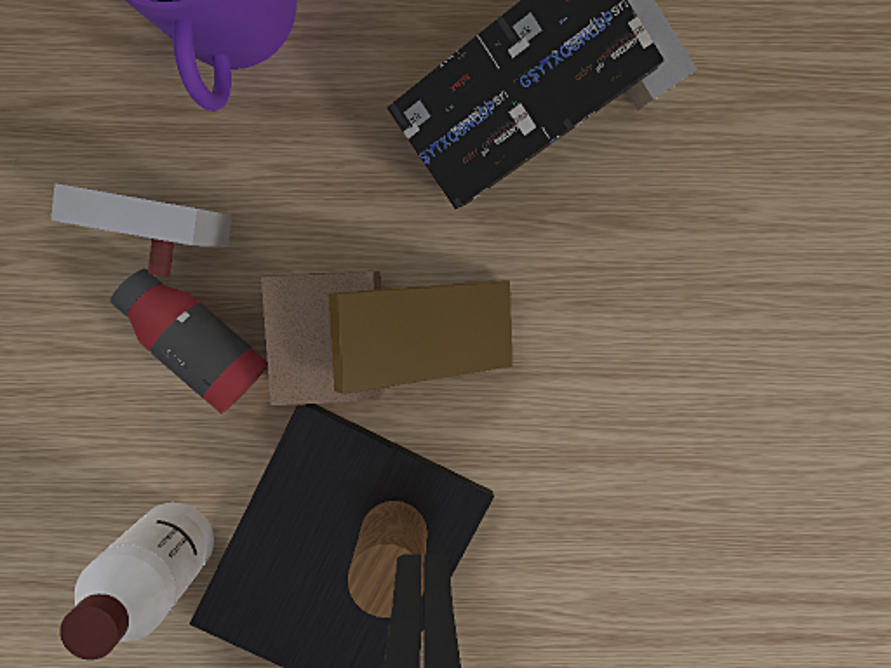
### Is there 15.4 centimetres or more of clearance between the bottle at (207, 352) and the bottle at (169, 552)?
No.

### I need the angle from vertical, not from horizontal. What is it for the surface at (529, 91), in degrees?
76°.

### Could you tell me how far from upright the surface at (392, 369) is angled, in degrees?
57°.

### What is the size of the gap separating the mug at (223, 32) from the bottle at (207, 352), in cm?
10.8 centimetres.

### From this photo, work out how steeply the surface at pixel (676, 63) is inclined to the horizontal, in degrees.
0°.

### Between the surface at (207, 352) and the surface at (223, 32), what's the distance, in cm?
18.3 centimetres.

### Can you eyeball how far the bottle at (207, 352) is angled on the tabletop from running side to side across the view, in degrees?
43°.

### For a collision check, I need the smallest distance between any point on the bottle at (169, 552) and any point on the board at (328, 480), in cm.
0.9 centimetres.

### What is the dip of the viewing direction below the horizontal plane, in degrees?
83°.

